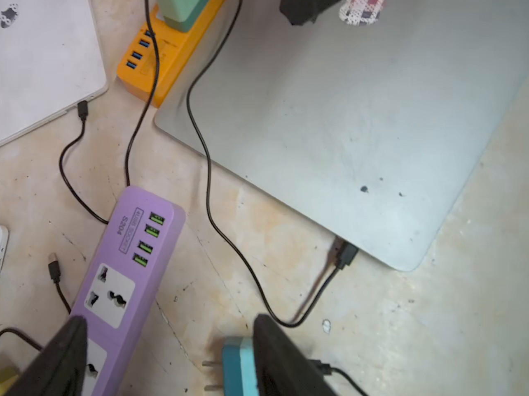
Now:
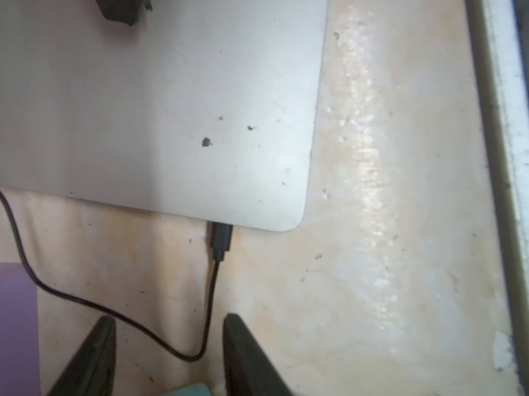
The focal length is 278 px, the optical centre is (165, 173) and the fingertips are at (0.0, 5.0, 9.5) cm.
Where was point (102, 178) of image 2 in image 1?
[275, 177]
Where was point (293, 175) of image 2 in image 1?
[420, 238]
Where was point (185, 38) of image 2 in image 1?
[374, 118]
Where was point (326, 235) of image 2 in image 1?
[423, 289]
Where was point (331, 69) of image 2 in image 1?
[471, 185]
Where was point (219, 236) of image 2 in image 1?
[346, 253]
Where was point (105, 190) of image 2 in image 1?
[273, 185]
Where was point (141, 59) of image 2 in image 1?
[335, 117]
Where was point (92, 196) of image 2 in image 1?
[261, 185]
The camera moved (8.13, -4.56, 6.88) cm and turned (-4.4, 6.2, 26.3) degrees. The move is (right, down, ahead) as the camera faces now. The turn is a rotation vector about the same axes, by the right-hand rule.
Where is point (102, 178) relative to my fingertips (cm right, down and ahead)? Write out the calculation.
In image 1: (275, 177)
Lens distortion: small
Corrected for the turn = (275, 177) rotated by (4.4, -6.2, -26.3) degrees = (229, 115)
Parallax in x = 229 - 102 = 127 px
Pixels from centre = 229 - 165 = 64 px
Depth = (focal length * move right - pixels from centre * move ahead) / parallax = (278 * 8.13 - 64 * 6.88) / 127 = (2260.14 - 440.32) / 127 = 1819.82 / 127 = 14.3 cm
Right of the camera = (x - centre x) * depth / focal length = (102 - 165) * 14.3 / 278 = -3.2 cm
Down from the camera = (y - centre y) * depth / focal length = (178 - 173) * 14.3 / 278 = 0.3 cm
From the fingertips = (right, down, depth) - fingertips = (-3.2, 0.3, 14.3) - (0.0, 5.0, 9.5) = (-3.2, -4.7, 4.8) cm
Between the fingers? no
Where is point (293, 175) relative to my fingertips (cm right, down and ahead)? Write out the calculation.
In image 1: (420, 238)
Lens distortion: small
Corrected for the turn = (420, 238) rotated by (4.4, -6.2, -26.3) degrees = (368, 110)
Parallax in x = 368 - 293 = 75 px
Pixels from centre = 368 - 165 = 203 px
Depth = (focal length * move right - pixels from centre * move ahead) / parallax = (278 * 8.13 - 203 * 6.88) / 75 = (2260.14 - 1396.64) / 75 = 863.5 / 75 = 11.5 cm
Right of the camera = (x - centre x) * depth / focal length = (293 - 165) * 11.5 / 278 = 5.3 cm
Down from the camera = (y - centre y) * depth / focal length = (175 - 173) * 11.5 / 278 = 0.1 cm
From the fingertips = (right, down, depth) - fingertips = (5.3, 0.1, 11.5) - (0.0, 5.0, 9.5) = (5.3, -4.9, 2.0) cm
Between the fingers? no
